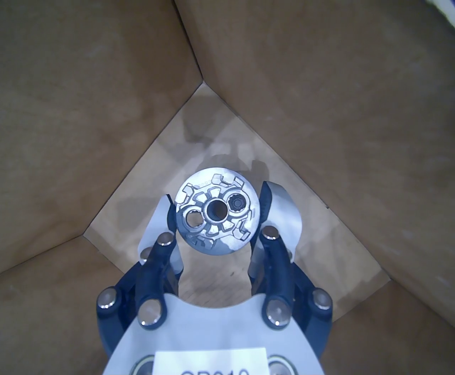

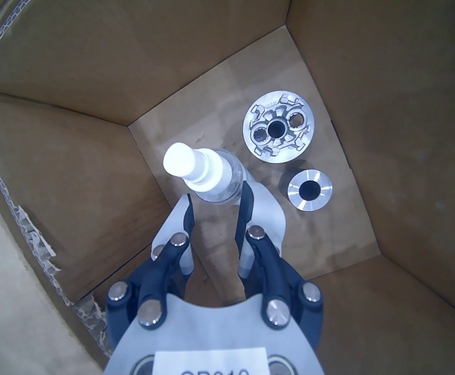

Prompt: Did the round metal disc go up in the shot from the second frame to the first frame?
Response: no

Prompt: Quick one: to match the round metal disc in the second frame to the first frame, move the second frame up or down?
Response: down

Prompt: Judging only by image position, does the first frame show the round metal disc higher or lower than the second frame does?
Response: lower

